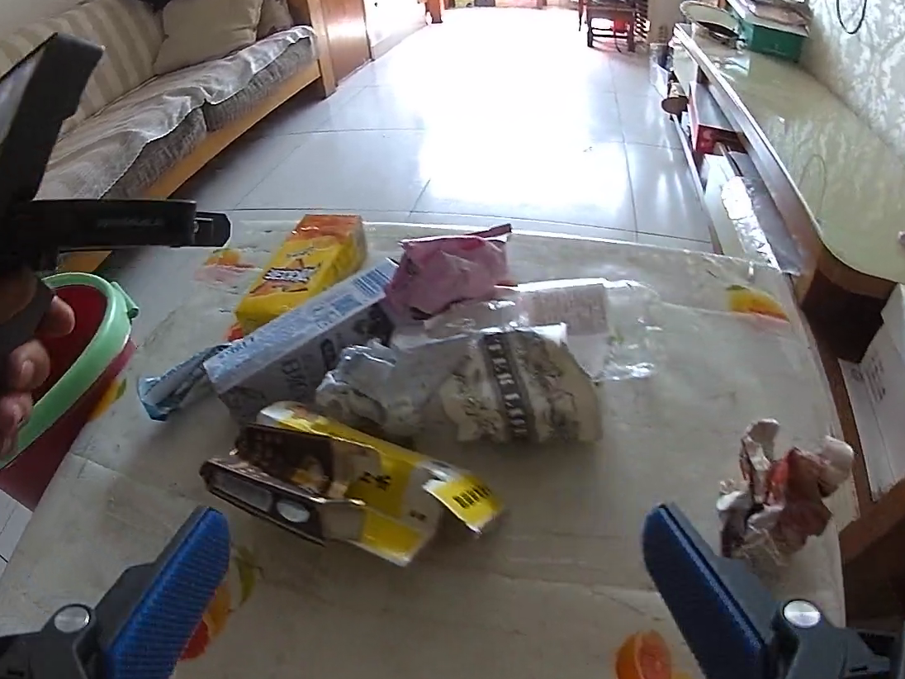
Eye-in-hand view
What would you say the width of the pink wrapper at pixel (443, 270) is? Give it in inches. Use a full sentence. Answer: To fit around the pink wrapper at pixel (443, 270), the fingers should spread 1.7 inches.
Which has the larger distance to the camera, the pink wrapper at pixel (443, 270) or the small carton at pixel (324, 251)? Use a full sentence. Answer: Ranking the pink wrapper at pixel (443, 270) and the small carton at pixel (324, 251) by depth, the farther comes out as the small carton.
